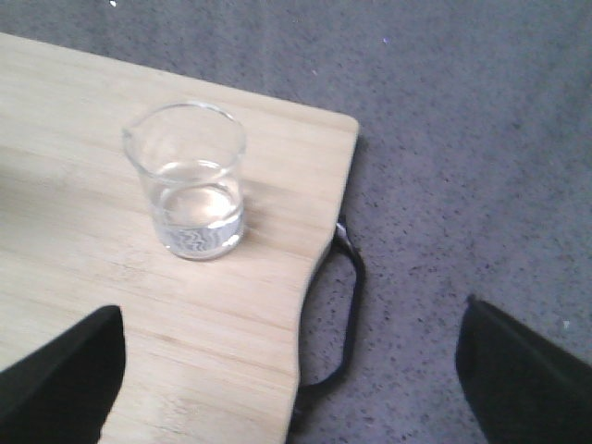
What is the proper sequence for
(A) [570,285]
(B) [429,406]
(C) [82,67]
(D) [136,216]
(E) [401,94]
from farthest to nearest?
(E) [401,94] → (C) [82,67] → (A) [570,285] → (D) [136,216] → (B) [429,406]

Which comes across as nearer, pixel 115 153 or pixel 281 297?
pixel 281 297

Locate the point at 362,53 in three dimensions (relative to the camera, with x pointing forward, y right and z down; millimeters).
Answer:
(385, 53, -135)

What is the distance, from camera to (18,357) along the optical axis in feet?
0.60

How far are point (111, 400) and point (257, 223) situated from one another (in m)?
0.14

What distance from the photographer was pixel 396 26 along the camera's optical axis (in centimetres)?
41.8

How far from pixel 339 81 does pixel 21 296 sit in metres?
0.26

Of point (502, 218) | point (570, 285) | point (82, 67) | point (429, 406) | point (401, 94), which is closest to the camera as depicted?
point (429, 406)

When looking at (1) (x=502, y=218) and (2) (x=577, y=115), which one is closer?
(1) (x=502, y=218)

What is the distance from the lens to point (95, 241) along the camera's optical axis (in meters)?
0.22

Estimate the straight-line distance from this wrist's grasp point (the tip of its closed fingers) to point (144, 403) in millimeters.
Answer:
95

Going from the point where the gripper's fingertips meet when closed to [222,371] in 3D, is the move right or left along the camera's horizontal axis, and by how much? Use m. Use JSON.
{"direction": "left", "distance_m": 0.032}

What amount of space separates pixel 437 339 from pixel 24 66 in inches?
12.05

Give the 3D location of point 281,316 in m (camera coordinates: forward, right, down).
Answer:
(0.205, -0.008, 0.047)

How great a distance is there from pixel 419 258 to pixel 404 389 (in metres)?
0.08

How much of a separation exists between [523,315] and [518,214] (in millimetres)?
73

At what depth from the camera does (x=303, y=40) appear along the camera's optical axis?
15.32 inches

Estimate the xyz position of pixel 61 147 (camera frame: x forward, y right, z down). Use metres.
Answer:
(0.259, -0.135, -0.037)

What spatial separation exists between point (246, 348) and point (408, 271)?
0.337 ft

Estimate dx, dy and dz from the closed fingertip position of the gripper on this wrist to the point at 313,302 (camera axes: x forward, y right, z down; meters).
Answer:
(0.114, 0.006, 0.015)

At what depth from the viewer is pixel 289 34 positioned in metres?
0.39

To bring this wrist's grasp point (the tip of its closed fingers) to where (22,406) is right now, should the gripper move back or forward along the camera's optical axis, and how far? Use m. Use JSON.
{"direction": "back", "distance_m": 0.045}

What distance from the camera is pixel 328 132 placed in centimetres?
28.8

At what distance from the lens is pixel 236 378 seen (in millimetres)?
186

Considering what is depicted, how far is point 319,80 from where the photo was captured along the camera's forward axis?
1.167 feet

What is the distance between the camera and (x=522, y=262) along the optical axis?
261 millimetres

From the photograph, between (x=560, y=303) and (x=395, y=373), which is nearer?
(x=395, y=373)
